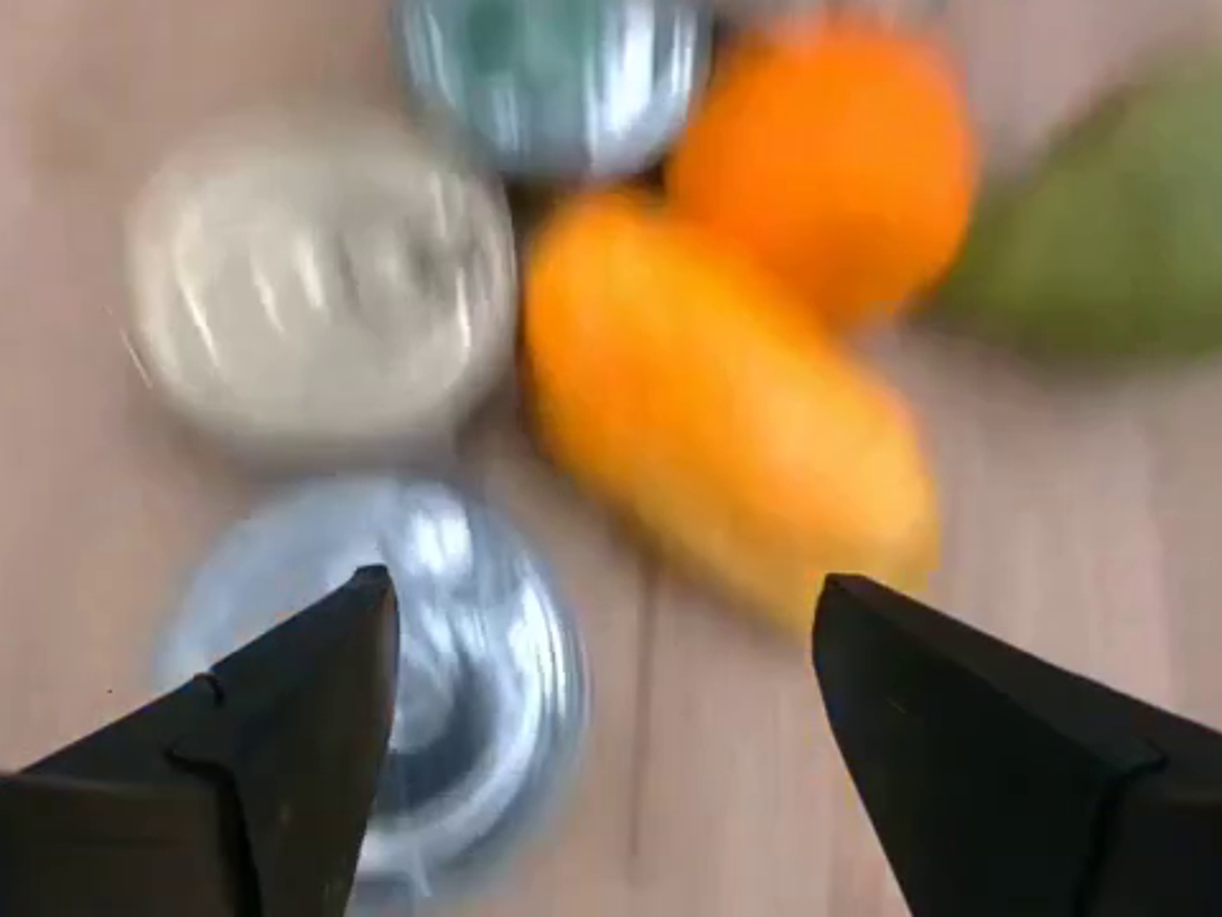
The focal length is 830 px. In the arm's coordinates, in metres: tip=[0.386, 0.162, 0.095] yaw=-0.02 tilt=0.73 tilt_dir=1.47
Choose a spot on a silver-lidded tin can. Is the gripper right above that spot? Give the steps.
Silver-lidded tin can: at (487, 729)
Where the gripper would land: (555, 663)
Offset right in the image ≈ -0.014 m
Offset up in the image ≈ -0.013 m
Image right, in the arm's axes = (cos(yaw), sin(yaw)) = (cos(-0.02), sin(-0.02)) = (1.000, -0.020)
Image up, in the arm's axes = (-sin(yaw), cos(yaw)) = (0.020, 1.000)
Move = offset right × image right + offset up × image up = -0.014 × (1.000, -0.020) + (-0.013) × (0.020, 1.000) = (-0.014, -0.013) m
Target = tip + move = (0.386, 0.162) + (-0.014, -0.013) = (0.372, 0.149) m
Length of the move = √((-0.014)² + (-0.013)²) = 0.019 m
Lined up (within 0.02 m)? 0.019 < 0.02, so yes
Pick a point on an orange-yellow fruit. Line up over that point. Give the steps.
Orange-yellow fruit: at (714, 419)
Where the gripper would land: (555, 663)
Offset right in the image ≈ 0.030 m
Offset up in the image ≈ 0.046 m
Image right, in the arm's axes = (cos(yaw), sin(yaw)) = (cos(-0.02), sin(-0.02)) = (1.000, -0.020)
Image up, in the arm's axes = (-sin(yaw), cos(yaw)) = (0.020, 1.000)
Move = offset right × image right + offset up × image up = 0.030 × (1.000, -0.020) + 0.046 × (0.020, 1.000) = (0.031, 0.045) m
Target = tip + move = (0.386, 0.162) + (0.031, 0.045) = (0.417, 0.207) m
Length of the move = √(0.031² + 0.045²) = 0.055 m
Lined up before the move (within 0.02 m)? 0.055 ≥ 0.02, so no
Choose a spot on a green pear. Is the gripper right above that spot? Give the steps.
Green pear: at (1149, 253)
Where the gripper would land: (555, 663)
Offset right in the image ≈ 0.138 m
Offset up in the image ≈ 0.093 m
Image right, in the arm's axes = (cos(yaw), sin(yaw)) = (cos(-0.02), sin(-0.02)) = (1.000, -0.020)
Image up, in the arm's axes = (-sin(yaw), cos(yaw)) = (0.020, 1.000)
Move = offset right × image right + offset up × image up = 0.138 × (1.000, -0.020) + 0.093 × (0.020, 1.000) = (0.140, 0.090) m
Target = tip + move = (0.386, 0.162) + (0.140, 0.090) = (0.526, 0.252) m
Length of the move = √(0.140² + 0.090²) = 0.166 m
Lined up (within 0.02 m)? 0.166 ≥ 0.02, so no
